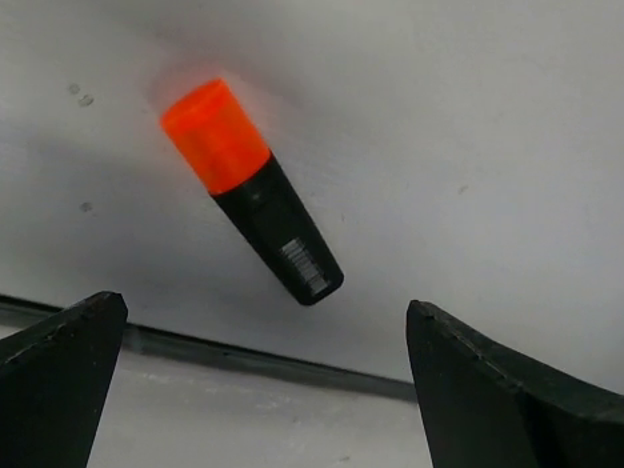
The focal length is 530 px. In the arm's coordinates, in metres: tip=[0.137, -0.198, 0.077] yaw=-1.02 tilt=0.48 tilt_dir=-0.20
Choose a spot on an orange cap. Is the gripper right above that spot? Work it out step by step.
Orange cap: pixel (210, 128)
Where the gripper would land: (209, 207)
Gap right in the image ~ 0.000 m
Gap up in the image ~ 0.036 m
Image right, in the arm's axes = (cos(yaw), sin(yaw)) = (cos(-1.02), sin(-1.02)) = (0.523, -0.852)
Image up, in the arm's axes = (-sin(yaw), cos(yaw)) = (0.852, 0.523)
Move = gap right * image right + gap up * image up = 0.000 * (0.523, -0.852) + 0.036 * (0.852, 0.523) = (0.031, 0.019) m
Target = tip + move = (0.137, -0.198) + (0.031, 0.019) = (0.168, -0.179) m
Length of the move = sqrt(0.031**2 + 0.019**2) = 0.036 m
Lined up (within 0.02 m)? 0.036 >= 0.02, so no
